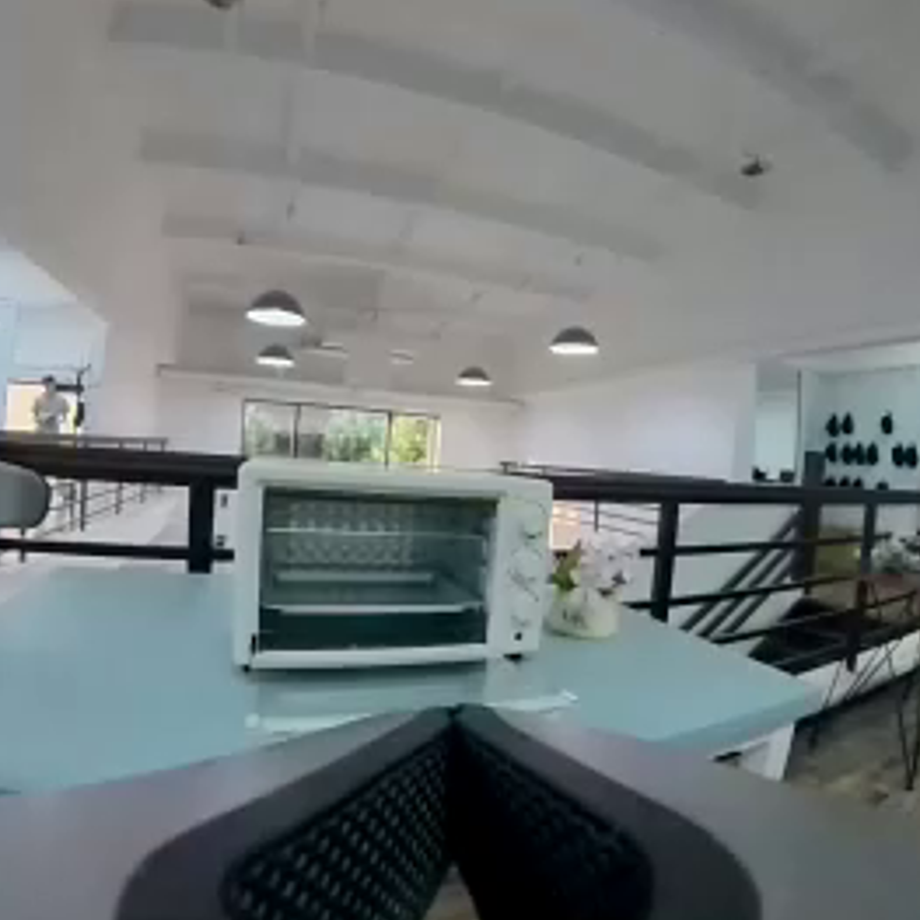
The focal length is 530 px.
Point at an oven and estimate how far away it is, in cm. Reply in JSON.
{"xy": [355, 564], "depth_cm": 88.8}
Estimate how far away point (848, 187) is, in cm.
362.3
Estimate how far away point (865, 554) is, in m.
2.19
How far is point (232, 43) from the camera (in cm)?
269.9
